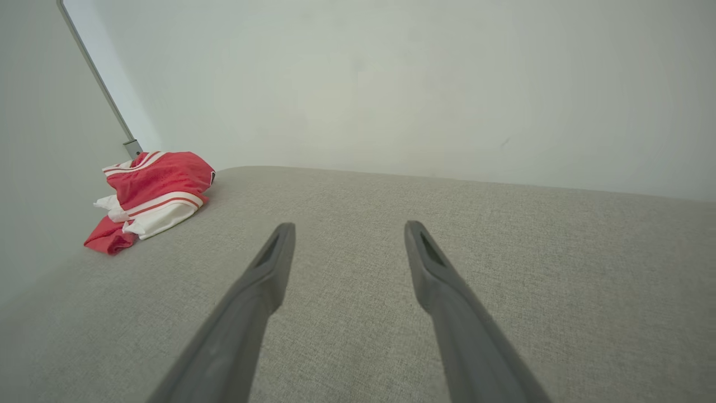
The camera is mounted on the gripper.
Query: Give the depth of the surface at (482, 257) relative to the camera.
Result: 22.9 centimetres
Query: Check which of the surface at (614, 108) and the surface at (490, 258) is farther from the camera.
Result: the surface at (614, 108)
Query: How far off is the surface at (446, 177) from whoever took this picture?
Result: 54.3 centimetres
